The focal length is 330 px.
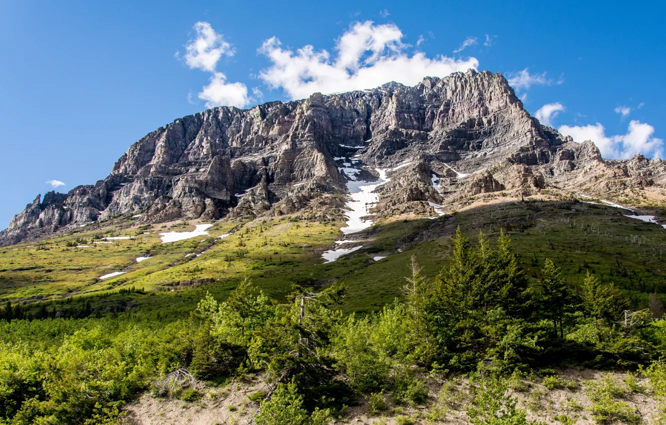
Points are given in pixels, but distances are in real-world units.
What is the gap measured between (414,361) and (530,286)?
1530 cm

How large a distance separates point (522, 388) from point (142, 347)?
38.3 m

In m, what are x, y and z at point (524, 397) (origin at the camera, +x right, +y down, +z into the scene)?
(14.54, 14.09, 25.11)

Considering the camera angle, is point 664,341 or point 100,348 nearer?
point 664,341

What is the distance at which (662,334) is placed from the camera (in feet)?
104

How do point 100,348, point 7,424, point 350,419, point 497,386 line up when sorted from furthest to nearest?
point 100,348 > point 7,424 > point 350,419 > point 497,386

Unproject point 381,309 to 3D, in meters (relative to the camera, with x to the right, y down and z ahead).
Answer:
(11.05, 22.27, 75.62)

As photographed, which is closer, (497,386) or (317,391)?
(497,386)

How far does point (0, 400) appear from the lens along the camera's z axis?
31734 mm

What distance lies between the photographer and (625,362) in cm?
2719

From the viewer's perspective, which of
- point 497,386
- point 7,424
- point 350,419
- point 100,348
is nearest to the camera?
point 497,386

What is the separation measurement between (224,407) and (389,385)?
14044mm

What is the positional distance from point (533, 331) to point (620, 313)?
15.5m

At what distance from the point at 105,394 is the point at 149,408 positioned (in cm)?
435

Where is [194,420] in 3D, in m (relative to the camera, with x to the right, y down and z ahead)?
(-11.25, 16.91, 26.88)

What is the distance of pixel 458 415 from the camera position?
79.9ft

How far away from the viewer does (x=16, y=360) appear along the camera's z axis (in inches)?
1325

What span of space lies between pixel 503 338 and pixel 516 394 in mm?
4073

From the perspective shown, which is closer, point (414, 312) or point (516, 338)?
point (516, 338)

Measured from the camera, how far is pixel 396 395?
2675 cm

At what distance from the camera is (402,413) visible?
82.8 feet

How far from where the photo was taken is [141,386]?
106 ft

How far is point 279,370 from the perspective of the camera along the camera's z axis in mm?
25188
